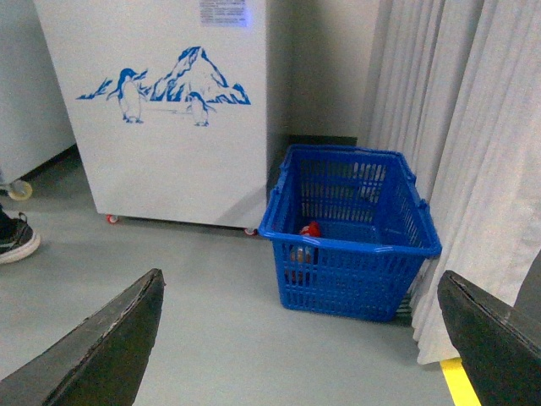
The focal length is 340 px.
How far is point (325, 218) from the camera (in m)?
1.055
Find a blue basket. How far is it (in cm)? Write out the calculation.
Position in the image: (356, 272)
Edges: (262, 220), (440, 243)
Size in the image = √((440 − 262)² + (243 − 220)²) = 179 px
Real size ≈ 33.6 cm
Depth = focal length × real size / size in the image = 340 × 33.6 / 179 = 63.8 cm
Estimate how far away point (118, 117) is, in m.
0.866
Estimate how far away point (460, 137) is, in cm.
55.6
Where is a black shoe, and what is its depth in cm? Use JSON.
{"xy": [15, 247], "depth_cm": 89.5}
